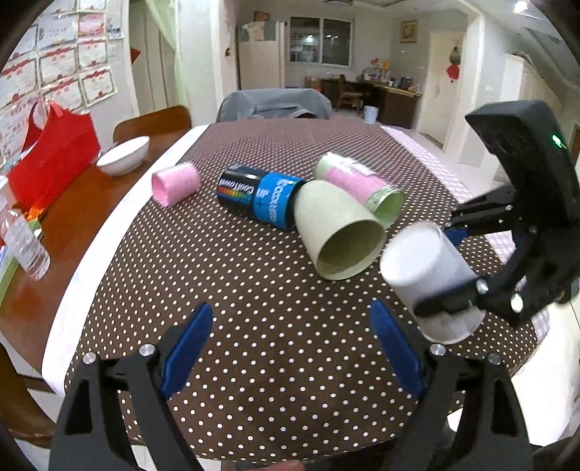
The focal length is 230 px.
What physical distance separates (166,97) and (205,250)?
236.6 cm

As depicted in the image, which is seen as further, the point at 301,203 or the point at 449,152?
the point at 449,152

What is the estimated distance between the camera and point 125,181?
426 mm

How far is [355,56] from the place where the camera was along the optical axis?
3.676 meters

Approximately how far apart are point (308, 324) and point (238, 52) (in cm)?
407.9

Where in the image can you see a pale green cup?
[336,231]

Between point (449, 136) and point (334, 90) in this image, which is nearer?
point (449, 136)

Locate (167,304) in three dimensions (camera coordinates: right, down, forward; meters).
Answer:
(-0.129, 0.072, 0.206)

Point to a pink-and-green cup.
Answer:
(359, 188)

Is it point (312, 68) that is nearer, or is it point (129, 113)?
point (129, 113)

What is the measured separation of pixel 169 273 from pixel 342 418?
234 millimetres

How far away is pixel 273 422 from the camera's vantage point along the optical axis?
12.9 cm

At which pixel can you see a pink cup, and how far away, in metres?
(175, 183), 0.313 metres

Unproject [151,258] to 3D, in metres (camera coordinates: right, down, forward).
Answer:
(-0.180, 0.028, 0.253)

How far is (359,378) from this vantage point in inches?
6.11

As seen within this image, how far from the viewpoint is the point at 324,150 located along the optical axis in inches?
19.34

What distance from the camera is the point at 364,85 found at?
3.729m

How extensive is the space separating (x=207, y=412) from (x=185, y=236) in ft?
0.725

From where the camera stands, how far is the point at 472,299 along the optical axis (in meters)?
0.106

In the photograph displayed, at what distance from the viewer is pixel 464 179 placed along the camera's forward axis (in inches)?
83.68

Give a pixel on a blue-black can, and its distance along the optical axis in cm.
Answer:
(259, 195), 26.2 cm

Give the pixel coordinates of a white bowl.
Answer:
(123, 154)

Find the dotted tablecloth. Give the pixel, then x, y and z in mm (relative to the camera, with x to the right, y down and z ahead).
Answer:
[234, 290], at (-57, 57, 224)
